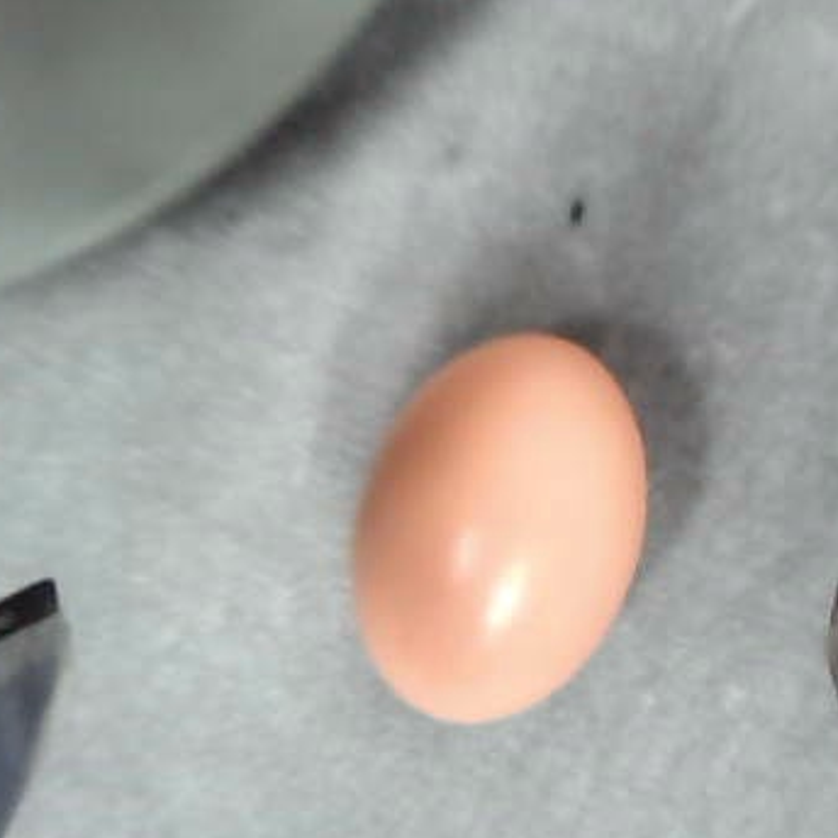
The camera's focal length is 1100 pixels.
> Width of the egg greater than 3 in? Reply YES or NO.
NO
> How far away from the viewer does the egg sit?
It's roughly 6.3 in from the lens.
